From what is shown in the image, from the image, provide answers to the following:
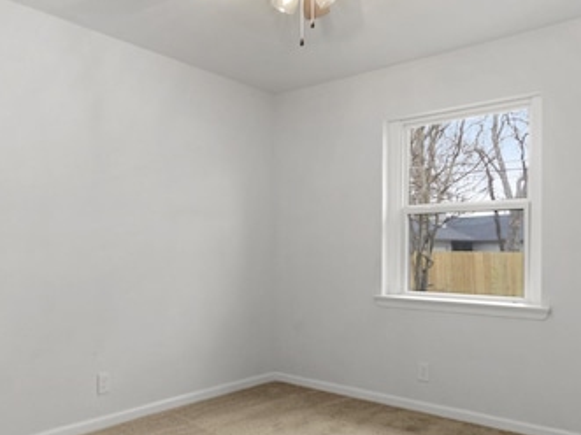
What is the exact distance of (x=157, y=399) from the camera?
3.85 m

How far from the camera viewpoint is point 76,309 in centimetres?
341

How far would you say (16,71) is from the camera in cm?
318

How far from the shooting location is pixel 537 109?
3697 mm

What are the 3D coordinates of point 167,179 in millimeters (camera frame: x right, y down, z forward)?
(-814, -244, 4007)

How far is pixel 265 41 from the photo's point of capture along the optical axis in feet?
12.4

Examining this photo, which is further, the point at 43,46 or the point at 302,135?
the point at 302,135

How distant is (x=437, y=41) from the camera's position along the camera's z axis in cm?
380

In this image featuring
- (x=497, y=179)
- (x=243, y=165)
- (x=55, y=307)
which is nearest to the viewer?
(x=55, y=307)

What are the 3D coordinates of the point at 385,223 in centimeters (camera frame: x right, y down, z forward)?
(64, 5, 429)

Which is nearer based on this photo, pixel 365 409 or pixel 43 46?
pixel 43 46

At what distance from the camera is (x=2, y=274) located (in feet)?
10.1

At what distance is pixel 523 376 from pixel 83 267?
103 inches

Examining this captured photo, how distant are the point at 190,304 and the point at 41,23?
6.43 ft

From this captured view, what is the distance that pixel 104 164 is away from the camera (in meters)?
3.61

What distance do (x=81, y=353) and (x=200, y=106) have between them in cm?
187

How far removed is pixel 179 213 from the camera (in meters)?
4.08

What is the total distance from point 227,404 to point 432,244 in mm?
1748

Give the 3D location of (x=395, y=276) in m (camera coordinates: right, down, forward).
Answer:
(0.72, 0.41, 4.28)

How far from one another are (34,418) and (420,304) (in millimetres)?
2438

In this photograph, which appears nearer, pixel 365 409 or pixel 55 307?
pixel 55 307

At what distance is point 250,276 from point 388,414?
1.43 meters

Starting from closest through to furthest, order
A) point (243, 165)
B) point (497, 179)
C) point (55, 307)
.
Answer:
point (55, 307) < point (497, 179) < point (243, 165)
